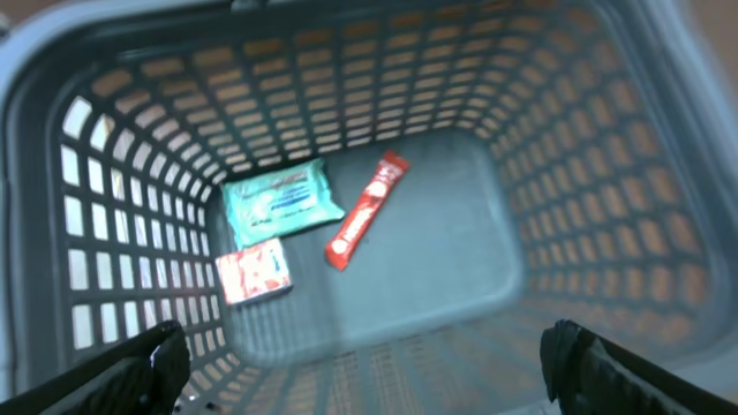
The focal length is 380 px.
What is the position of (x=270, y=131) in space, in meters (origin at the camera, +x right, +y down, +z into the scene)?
(-0.103, -0.079, 0.388)

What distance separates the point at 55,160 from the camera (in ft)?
0.769

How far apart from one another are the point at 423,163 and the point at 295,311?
0.786 feet

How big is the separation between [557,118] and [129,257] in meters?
0.389

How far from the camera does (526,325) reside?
34.5 cm

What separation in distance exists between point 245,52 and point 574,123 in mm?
284

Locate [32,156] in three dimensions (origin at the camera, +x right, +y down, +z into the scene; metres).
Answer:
(-0.199, -0.031, 0.218)

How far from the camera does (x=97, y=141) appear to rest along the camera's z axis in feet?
0.886

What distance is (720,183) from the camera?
22.6 centimetres

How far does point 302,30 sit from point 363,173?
224 mm

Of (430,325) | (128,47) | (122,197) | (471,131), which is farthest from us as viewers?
(471,131)

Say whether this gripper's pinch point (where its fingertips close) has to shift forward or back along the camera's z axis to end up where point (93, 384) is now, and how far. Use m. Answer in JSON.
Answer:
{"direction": "back", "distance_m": 0.032}

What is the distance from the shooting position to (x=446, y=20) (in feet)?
0.969

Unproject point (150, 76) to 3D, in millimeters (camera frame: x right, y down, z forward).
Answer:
(-159, -95, 268)

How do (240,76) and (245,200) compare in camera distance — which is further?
(245,200)

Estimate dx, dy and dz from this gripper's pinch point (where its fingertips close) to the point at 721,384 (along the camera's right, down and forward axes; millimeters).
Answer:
(181, 56, 95)

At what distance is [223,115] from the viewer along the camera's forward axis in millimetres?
338

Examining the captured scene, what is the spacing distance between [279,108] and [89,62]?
150mm

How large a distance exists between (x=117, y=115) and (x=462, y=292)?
15.02 inches

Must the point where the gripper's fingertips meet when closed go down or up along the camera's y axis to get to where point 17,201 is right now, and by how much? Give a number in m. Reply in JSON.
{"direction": "up", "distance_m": 0.038}

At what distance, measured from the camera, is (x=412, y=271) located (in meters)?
0.448

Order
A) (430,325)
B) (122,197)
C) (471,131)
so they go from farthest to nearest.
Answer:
(471,131) > (430,325) > (122,197)

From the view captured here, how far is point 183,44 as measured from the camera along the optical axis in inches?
9.87

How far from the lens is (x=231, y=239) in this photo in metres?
0.439

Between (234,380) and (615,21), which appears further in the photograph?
(234,380)

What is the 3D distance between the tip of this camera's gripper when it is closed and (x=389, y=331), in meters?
0.349

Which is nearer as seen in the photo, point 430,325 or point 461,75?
point 461,75
